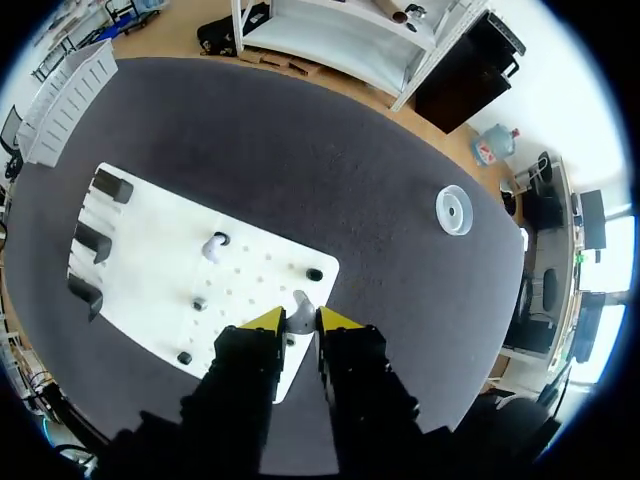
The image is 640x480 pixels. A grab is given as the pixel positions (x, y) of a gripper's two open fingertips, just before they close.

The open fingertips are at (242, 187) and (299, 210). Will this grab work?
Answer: No

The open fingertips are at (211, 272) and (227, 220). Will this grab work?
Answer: Yes

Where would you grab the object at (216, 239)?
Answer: [[201, 240], [237, 252]]

